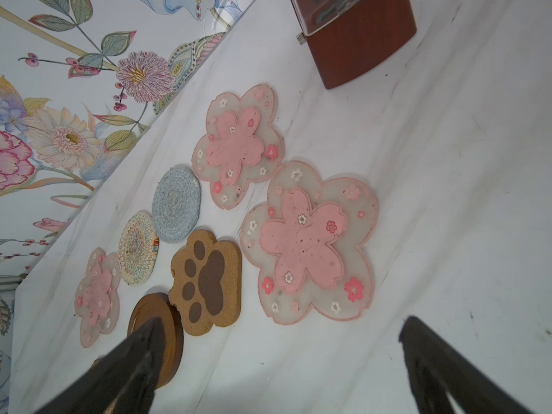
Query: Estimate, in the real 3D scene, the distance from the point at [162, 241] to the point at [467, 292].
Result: 36.4 centimeters.
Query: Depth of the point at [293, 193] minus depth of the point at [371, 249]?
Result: 4.7 centimeters.
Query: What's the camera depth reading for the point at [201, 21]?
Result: 37.7 centimeters.
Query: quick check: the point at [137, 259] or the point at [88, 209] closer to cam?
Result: The point at [137, 259].
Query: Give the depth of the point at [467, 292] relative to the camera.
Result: 17.3 centimeters.
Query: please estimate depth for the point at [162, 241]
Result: 36.8 centimeters.
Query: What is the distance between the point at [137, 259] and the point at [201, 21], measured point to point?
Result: 36.9 centimeters.
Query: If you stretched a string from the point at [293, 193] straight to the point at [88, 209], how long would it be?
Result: 49.1 centimeters.
